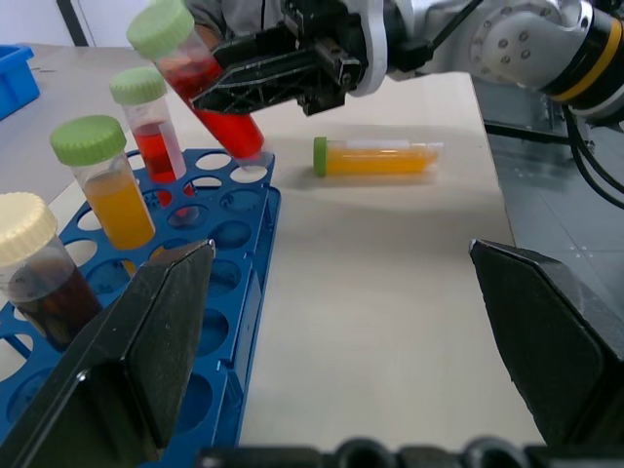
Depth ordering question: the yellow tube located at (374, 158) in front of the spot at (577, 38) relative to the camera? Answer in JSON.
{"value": false}
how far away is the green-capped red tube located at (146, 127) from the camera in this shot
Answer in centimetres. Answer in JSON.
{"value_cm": 25.6}
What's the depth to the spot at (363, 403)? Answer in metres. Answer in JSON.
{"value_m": 0.204}
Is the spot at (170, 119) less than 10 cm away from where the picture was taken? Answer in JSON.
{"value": false}
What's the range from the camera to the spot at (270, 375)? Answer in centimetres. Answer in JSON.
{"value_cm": 21.7}
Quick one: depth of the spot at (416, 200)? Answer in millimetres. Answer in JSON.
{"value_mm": 329}
